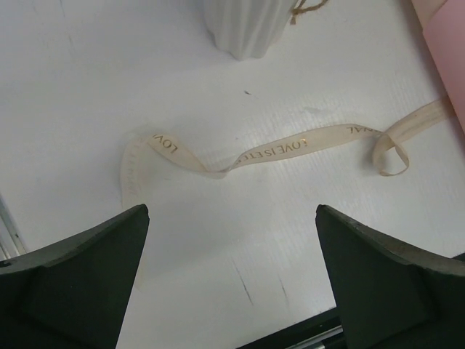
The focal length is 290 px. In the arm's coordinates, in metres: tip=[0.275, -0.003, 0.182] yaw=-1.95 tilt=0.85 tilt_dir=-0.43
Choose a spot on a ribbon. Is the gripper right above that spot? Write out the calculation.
Ribbon: pixel (290, 145)
Where the gripper would land: (224, 188)
Offset right in the picture ≈ 0.073 m
Offset up in the picture ≈ 0.047 m
Picture right, in the arm's axes = (cos(yaw), sin(yaw)) = (cos(-1.95), sin(-1.95)) = (-0.370, -0.929)
Picture up, in the arm's axes = (-sin(yaw), cos(yaw)) = (0.929, -0.370)
Move = offset right · picture right + offset up · picture up = 0.073 · (-0.370, -0.929) + 0.047 · (0.929, -0.370) = (0.017, -0.085) m
New position = tip + move = (0.275, -0.003) + (0.017, -0.085) = (0.292, -0.088) m
Length of the move = √(0.017² + (-0.085)²) = 0.087 m
Lined up (within 0.02 m)? 0.087 ≥ 0.02, so no
